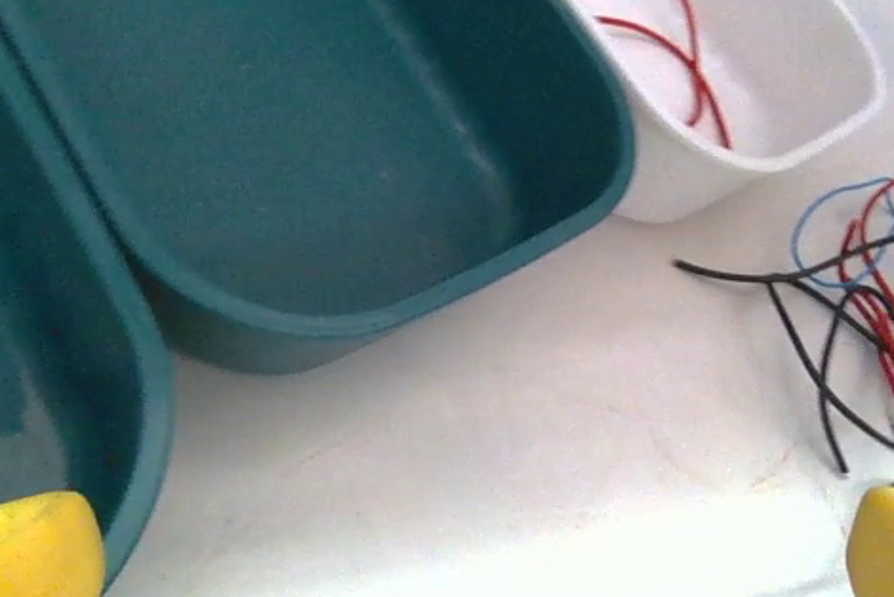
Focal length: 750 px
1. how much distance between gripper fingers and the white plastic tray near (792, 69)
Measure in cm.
Straight-line range from the fingertips to the white plastic tray near (792, 69): 33.6 centimeters.
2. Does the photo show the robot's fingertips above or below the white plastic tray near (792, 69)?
The robot's fingertips appear below the white plastic tray near (792, 69) in the photo.
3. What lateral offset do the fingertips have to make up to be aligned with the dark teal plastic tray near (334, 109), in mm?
The off-center distance of the dark teal plastic tray near (334, 109) from the gripper centerline is 49 millimeters to the left.
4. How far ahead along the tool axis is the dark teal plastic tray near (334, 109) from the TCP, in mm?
Counting only the direction the gripper points, the dark teal plastic tray near (334, 109) is ahead of the jaw tips by 199 millimeters.
